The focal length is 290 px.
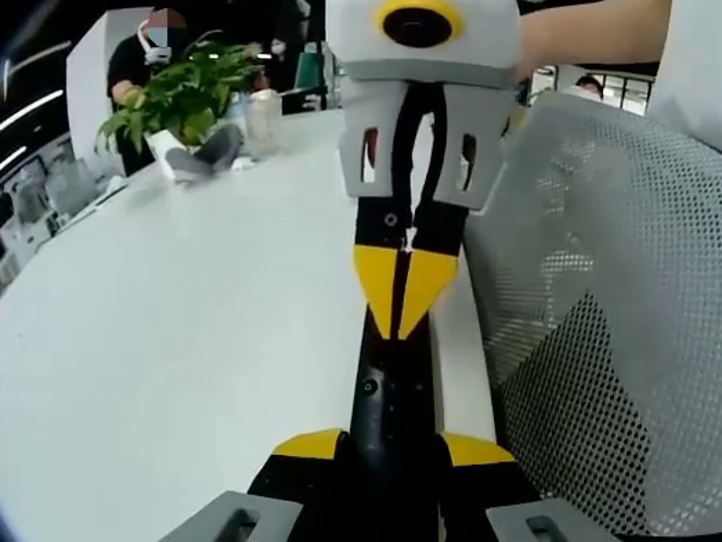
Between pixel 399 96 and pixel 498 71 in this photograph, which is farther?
pixel 399 96

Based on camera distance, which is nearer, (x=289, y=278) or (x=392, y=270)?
(x=392, y=270)

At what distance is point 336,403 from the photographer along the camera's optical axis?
13.7 cm

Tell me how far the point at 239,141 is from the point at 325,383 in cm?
56.4

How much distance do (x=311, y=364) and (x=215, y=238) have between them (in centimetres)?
20.8

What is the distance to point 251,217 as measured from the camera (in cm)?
32.1

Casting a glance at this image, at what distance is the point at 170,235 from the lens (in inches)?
12.42

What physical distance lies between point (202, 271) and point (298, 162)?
0.32 meters

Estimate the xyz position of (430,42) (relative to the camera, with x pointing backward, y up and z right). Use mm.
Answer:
(-75, 79, 21)

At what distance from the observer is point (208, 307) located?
0.669ft

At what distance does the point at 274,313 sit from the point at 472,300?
135 millimetres

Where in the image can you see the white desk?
(147,372)

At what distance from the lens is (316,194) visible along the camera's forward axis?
35.7 cm

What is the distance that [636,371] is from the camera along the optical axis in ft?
0.31

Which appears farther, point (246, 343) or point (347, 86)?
point (246, 343)

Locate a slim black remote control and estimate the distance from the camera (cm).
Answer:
[387,463], 9.5 cm

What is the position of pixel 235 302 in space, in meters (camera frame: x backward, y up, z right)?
(-0.206, -0.022, -0.095)

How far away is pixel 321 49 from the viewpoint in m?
1.28

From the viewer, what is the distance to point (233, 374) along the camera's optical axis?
155mm
